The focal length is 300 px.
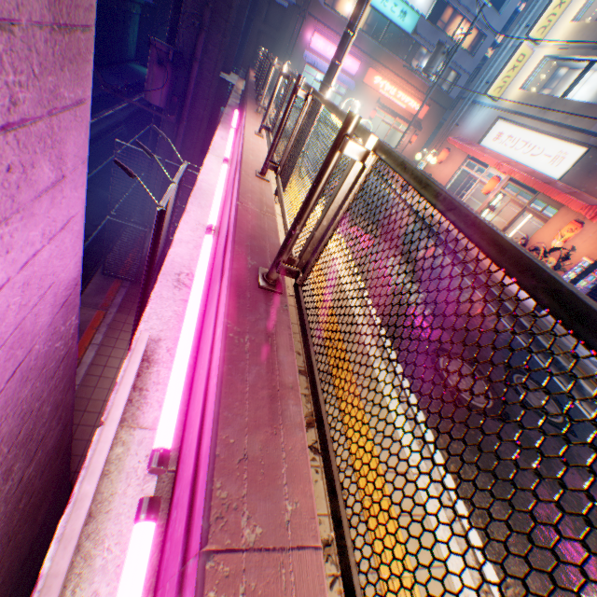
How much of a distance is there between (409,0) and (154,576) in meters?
35.1

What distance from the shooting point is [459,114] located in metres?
19.3

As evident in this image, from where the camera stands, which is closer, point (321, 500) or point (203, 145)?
point (321, 500)

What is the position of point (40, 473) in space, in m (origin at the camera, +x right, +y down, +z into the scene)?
(-2.93, 1.99, 3.39)

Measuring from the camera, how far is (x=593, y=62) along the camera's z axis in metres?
13.2

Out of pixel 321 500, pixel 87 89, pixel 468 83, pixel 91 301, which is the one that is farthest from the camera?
pixel 468 83

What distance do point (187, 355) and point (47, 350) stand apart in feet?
5.07

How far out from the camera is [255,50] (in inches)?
1024

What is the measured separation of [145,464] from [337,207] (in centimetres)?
209

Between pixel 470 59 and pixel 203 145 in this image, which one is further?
pixel 470 59

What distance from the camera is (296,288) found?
7.59 ft

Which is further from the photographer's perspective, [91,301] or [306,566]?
[91,301]

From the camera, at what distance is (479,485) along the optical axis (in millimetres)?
3521

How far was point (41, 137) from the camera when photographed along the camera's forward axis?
5.08ft

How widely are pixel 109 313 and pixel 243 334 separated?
9.81 metres

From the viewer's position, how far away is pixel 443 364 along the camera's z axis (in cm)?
521

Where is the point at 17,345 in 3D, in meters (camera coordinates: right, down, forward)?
(-1.84, 0.31, 1.95)

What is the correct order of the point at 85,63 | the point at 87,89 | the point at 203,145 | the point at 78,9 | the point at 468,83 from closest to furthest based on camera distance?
the point at 78,9 → the point at 85,63 → the point at 87,89 → the point at 203,145 → the point at 468,83

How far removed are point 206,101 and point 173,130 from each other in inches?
68.1

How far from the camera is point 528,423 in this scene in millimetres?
5023

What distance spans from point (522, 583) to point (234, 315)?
168 centimetres

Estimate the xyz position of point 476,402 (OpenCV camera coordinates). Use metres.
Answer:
(2.85, 1.67, 4.79)

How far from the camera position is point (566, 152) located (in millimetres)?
13297
